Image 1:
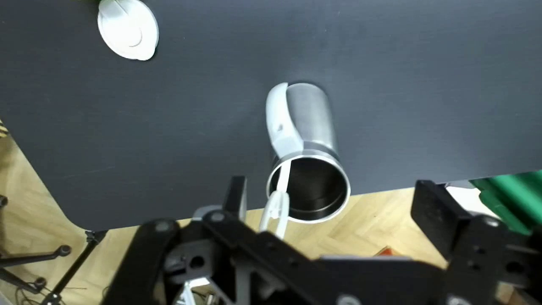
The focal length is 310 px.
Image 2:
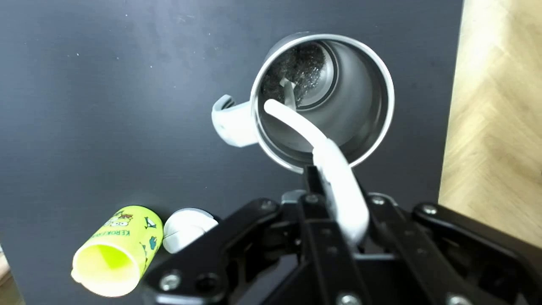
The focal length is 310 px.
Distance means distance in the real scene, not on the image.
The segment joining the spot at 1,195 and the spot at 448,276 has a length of 60.4 cm.
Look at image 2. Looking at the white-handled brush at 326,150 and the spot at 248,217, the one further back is the white-handled brush at 326,150.
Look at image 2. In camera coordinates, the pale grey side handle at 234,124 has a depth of 19.8 cm.
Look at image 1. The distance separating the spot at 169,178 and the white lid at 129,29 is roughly 26.8 cm.
